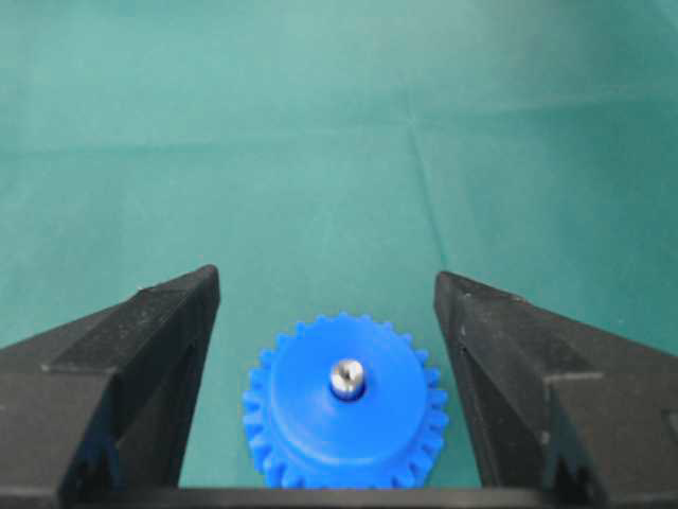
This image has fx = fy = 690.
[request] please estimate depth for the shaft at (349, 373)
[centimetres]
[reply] 25.1 centimetres
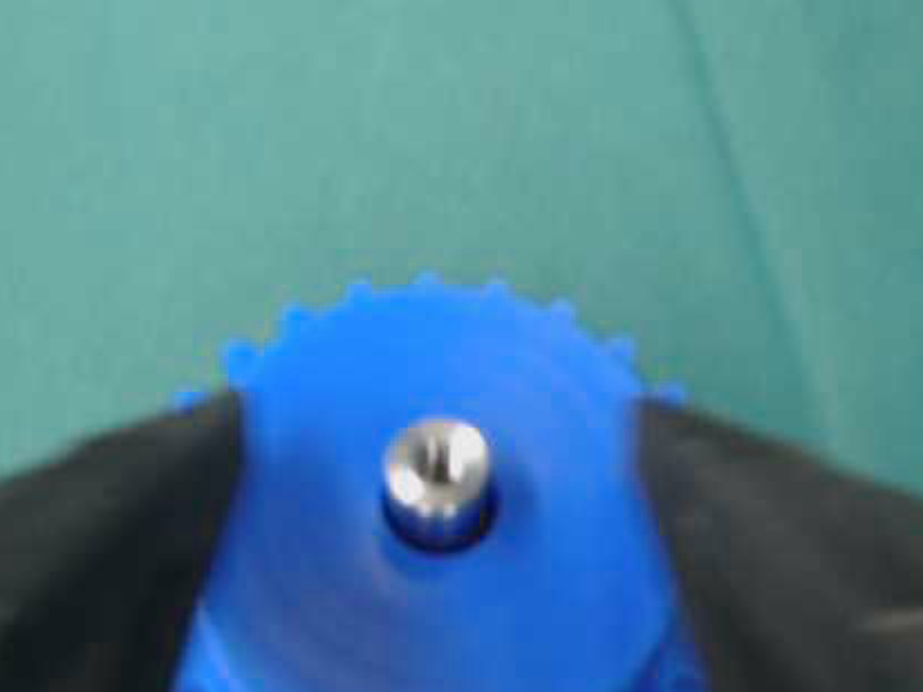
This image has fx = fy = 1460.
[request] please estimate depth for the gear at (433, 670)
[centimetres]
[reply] 16.2 centimetres
